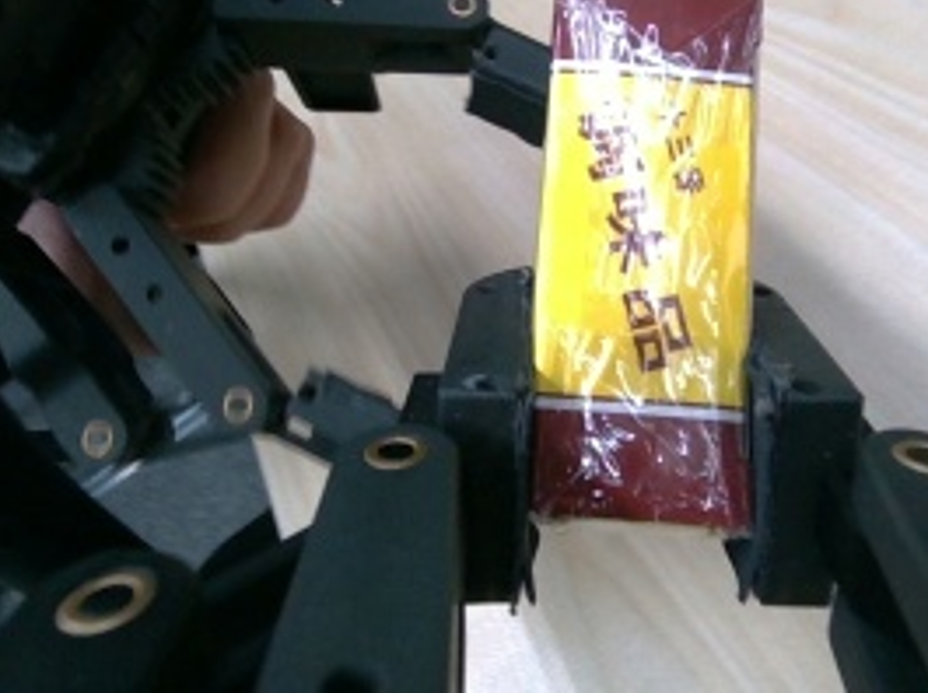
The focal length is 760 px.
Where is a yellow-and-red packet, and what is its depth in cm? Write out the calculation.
Position in the image: (649, 141)
Edges: (542, 252), (748, 257)
Size in the image = √((748 - 542)² + (257 - 252)²) = 206 px
True size ≈ 2.4 cm
Depth = focal length × true size / size in the image = 760 × 2.4 / 206 = 8.9 cm
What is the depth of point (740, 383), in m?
0.085
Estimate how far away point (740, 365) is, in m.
0.085
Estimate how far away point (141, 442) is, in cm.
12.5
